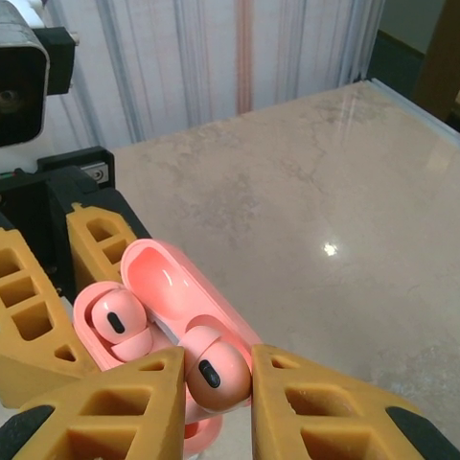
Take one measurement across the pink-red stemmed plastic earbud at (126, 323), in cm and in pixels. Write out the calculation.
Physical size ≈ 1.4 cm
Opposite edges: (106, 339), (144, 309)
Size in the image = √((144 − 106)² + (339 − 309)²) = 48 px
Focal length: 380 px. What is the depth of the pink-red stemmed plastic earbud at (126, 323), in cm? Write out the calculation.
Distance from the camera = focal length × physical size / size in the image = 380 × 1.4 / 48 = 11.1 cm
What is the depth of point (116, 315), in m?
0.110
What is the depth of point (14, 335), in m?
0.111
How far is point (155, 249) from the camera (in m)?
0.118
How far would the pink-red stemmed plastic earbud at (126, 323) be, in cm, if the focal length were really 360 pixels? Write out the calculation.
Distance from the camera = focal length × physical size / size in the image = 360 × 1.4 / 48 = 10.5 cm
